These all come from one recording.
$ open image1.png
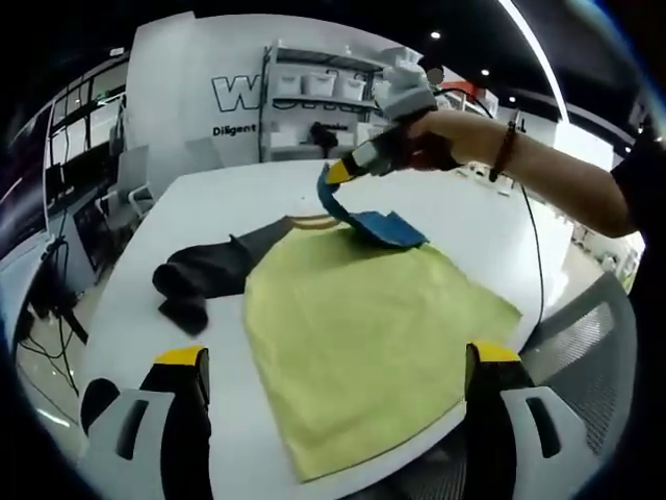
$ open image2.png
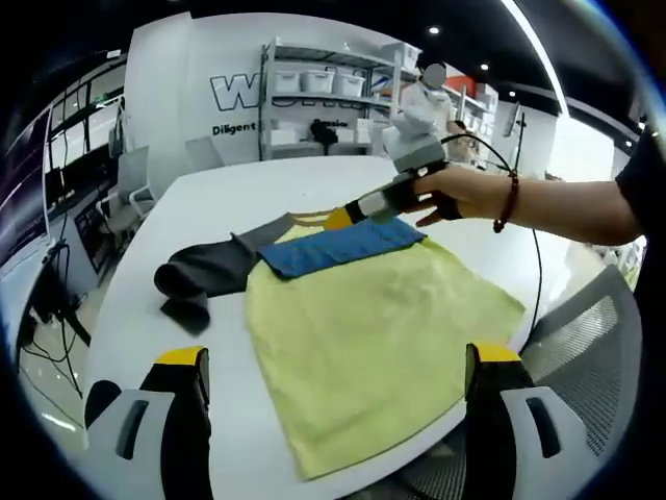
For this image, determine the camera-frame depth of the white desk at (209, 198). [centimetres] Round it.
About 57 centimeters.

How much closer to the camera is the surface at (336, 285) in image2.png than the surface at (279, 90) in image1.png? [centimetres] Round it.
139 centimeters.

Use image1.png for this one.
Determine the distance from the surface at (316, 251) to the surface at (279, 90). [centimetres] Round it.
About 210 centimeters.

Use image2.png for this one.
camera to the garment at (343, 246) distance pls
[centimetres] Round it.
About 37 centimeters.

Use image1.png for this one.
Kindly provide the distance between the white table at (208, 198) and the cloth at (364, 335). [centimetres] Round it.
About 60 centimeters.

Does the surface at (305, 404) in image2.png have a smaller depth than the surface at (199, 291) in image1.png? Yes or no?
Yes.

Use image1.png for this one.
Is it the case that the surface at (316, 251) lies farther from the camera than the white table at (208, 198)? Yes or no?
No.

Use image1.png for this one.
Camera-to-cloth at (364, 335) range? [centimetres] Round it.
About 24 centimeters.

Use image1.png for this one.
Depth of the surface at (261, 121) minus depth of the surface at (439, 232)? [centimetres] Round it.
About 171 centimeters.

